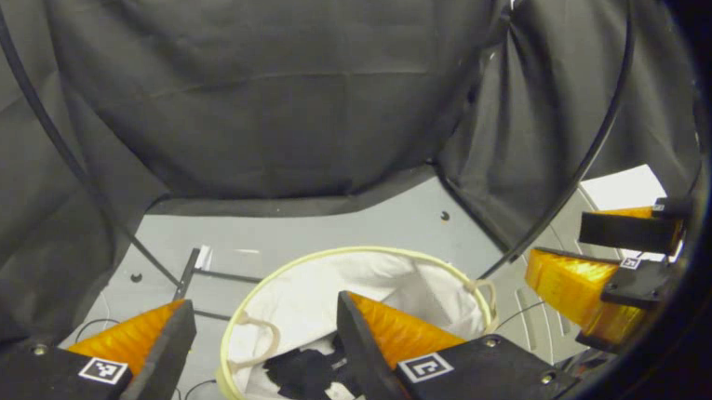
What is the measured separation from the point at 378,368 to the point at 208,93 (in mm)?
873

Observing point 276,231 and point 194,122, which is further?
point 276,231

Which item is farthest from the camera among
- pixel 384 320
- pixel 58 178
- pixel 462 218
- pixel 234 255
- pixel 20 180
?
pixel 462 218

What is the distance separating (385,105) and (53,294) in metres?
1.348

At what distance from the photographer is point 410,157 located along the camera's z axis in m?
1.204

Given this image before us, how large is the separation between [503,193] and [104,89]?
59.92 inches

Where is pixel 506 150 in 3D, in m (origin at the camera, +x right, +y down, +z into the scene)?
(0.616, -0.187, 1.069)

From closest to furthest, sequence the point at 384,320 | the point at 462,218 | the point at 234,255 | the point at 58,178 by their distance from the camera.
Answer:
the point at 384,320
the point at 58,178
the point at 234,255
the point at 462,218

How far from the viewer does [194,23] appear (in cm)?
57.3

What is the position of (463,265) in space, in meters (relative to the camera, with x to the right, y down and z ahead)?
(0.412, 0.278, 1.036)

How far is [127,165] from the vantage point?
2.702ft

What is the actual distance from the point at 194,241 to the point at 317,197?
20.05 inches

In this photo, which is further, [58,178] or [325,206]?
[325,206]

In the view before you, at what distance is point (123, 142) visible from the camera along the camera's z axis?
783 mm

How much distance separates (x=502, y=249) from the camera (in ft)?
3.633

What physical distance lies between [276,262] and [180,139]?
57.8 centimetres

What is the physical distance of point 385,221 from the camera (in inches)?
44.31

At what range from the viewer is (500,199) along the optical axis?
116.9cm

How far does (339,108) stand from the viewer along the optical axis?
87.6cm

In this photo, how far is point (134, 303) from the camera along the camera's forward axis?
0.768m

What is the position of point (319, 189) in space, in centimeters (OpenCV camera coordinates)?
(-13.8, -4.6, 113.6)

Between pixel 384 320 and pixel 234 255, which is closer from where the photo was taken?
pixel 384 320

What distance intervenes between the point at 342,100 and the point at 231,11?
1.451 ft
